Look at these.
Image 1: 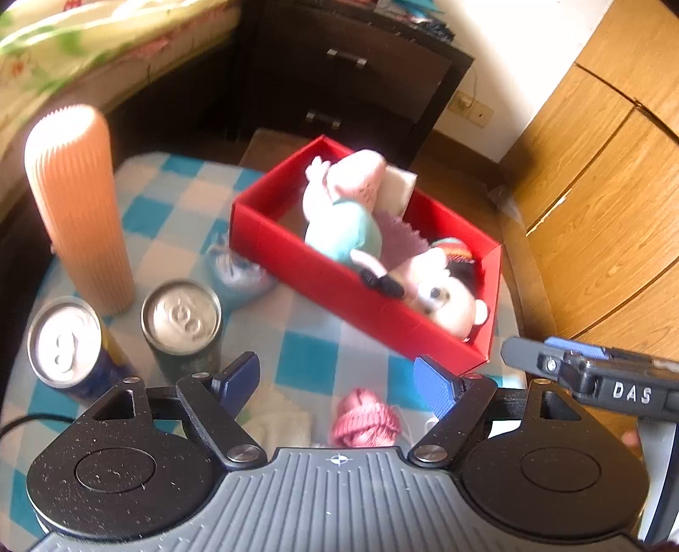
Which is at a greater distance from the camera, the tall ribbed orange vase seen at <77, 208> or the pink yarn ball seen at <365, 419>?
The pink yarn ball.
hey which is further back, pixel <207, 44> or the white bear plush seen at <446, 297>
Pixel <207, 44>.
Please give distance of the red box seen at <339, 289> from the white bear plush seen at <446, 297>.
4.1 inches.
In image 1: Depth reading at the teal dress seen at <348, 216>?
11.5 inches.
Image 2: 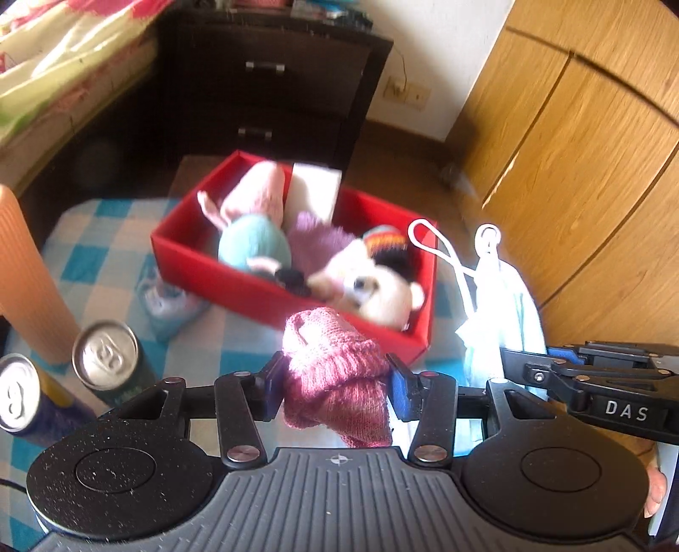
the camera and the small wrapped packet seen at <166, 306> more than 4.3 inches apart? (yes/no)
Yes.
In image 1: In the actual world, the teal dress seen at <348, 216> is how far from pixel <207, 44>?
21.9 inches.
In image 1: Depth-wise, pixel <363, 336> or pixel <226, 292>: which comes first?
Pixel <226, 292>.
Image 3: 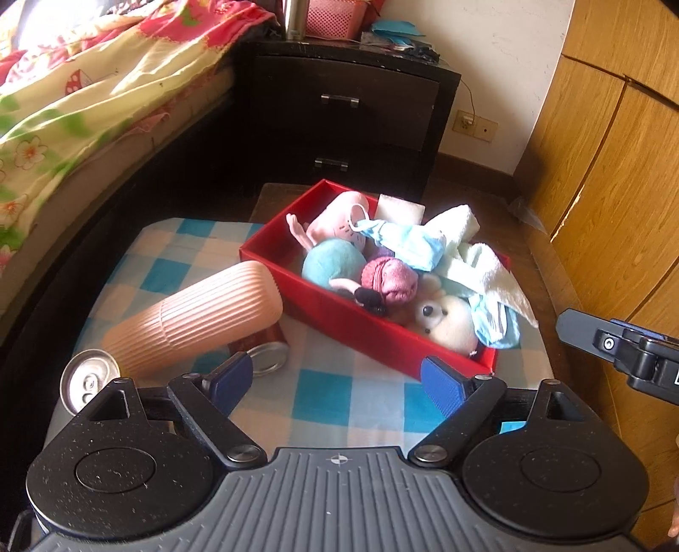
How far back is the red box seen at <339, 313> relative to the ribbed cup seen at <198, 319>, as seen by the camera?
2.9 inches.
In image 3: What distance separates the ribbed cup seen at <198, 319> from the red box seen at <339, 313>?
5.2 inches.
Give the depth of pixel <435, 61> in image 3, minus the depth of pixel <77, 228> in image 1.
20.0 inches.
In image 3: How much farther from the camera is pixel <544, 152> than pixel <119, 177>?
20.0 inches.
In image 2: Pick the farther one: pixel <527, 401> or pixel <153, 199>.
Pixel <153, 199>.
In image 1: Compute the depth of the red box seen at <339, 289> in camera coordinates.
11.5 inches.
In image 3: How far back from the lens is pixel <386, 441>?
10.8 inches.
